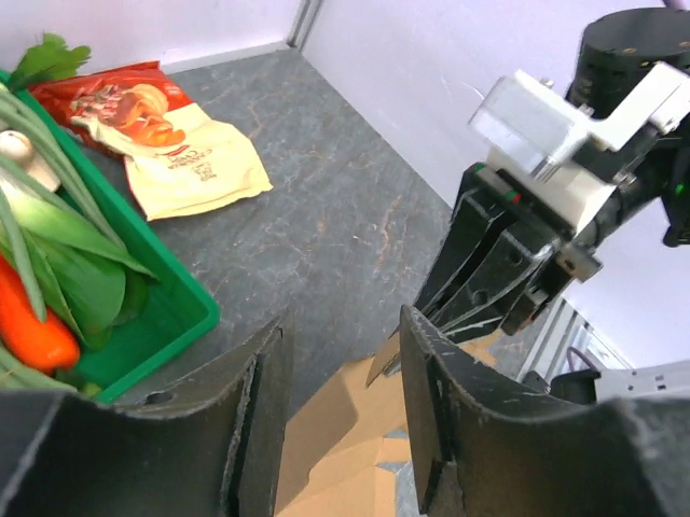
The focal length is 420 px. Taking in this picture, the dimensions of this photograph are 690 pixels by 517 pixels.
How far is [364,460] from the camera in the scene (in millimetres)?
434

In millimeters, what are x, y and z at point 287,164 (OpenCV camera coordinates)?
(-100, -148, 658)

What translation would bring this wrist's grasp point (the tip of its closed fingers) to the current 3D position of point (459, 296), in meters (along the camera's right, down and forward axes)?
(0.061, 0.001, 0.081)

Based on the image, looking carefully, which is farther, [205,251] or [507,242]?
[205,251]

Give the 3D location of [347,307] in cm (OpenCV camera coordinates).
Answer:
(-0.5, 6.5, 57.1)

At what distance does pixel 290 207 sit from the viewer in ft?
2.022

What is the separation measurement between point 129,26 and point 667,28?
612 millimetres

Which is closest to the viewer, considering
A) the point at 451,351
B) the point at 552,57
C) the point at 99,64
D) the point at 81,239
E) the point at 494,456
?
the point at 494,456

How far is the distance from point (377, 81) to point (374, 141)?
11.8cm

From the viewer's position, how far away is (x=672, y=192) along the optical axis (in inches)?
9.75

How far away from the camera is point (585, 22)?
22.37 inches

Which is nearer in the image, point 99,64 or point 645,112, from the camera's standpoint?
point 645,112

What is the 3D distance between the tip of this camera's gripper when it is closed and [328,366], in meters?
0.383

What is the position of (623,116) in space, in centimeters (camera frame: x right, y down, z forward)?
(9.6, -5.0, 14.8)

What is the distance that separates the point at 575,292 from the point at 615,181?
0.713 meters

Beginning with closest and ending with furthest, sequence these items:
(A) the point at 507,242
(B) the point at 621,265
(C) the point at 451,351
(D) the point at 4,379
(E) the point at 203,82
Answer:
(C) the point at 451,351, (A) the point at 507,242, (D) the point at 4,379, (E) the point at 203,82, (B) the point at 621,265

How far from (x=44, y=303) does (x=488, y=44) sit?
0.676 m

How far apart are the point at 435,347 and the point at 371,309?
1.604 ft

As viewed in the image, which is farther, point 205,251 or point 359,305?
point 359,305

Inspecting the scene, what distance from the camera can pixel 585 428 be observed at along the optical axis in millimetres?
37

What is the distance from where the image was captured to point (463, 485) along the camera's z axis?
0.218ft

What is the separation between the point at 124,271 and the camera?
38.9cm

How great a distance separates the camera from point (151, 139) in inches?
20.73

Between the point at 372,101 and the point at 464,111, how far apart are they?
190 mm

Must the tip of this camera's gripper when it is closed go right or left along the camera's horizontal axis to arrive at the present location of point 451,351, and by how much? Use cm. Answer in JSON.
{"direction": "right", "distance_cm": 2.6}

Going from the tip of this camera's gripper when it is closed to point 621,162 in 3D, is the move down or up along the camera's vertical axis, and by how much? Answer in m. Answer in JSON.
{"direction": "up", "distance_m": 0.055}

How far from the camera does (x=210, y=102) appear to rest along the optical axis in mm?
650
